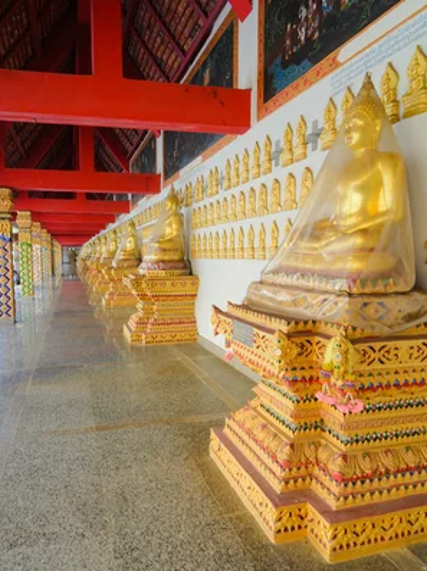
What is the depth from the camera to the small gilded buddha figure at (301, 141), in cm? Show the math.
Opposite edges: (301, 115), (300, 160)
Actual size across the view ≈ 37.4 cm
Size in pixels = √((301 - 300)² + (160 - 115)²) = 45 px
Focal length ≈ 370 px
Distance from the camera = focal length · actual size / size in pixels = 370 · 37.4 / 45 = 307.5 cm
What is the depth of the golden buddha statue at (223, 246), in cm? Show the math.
Opposite edges: (224, 229), (223, 258)
Actual size across the view ≈ 36.5 cm
Size in pixels = √((224 - 223)² + (258 - 229)²) = 29 px
Distance from the camera = focal length · actual size / size in pixels = 370 · 36.5 / 29 = 465.7 cm
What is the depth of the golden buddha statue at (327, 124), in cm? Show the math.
Opposite edges: (331, 97), (322, 151)
Actual size across the view ≈ 39.5 cm
Size in pixels = √((331 - 322)² + (151 - 97)²) = 55 px
Distance from the camera = focal length · actual size / size in pixels = 370 · 39.5 / 55 = 265.7 cm
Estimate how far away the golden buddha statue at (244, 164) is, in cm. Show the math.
Opposite edges: (245, 148), (244, 182)
Actual size across the view ≈ 37.5 cm
Size in pixels = √((245 - 244)² + (182 - 148)²) = 34 px
Distance from the camera = focal length · actual size / size in pixels = 370 · 37.5 / 34 = 408.1 cm
